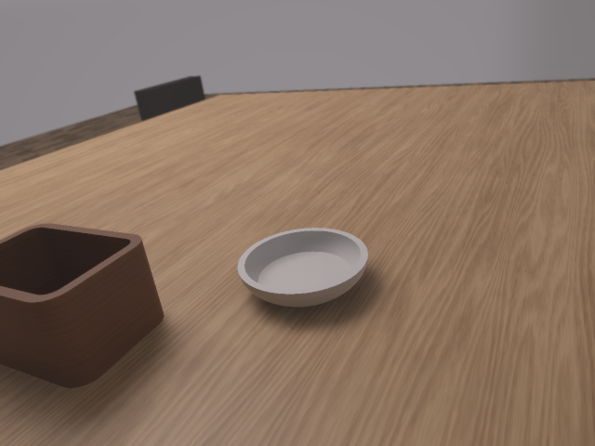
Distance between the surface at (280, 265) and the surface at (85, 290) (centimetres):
12 cm
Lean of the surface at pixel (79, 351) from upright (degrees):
0 degrees
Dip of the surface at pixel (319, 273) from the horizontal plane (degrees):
0 degrees
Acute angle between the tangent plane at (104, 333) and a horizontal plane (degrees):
90 degrees
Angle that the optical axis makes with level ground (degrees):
25 degrees
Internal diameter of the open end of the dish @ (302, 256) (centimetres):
7 cm
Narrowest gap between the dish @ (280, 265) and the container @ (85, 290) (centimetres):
5 cm
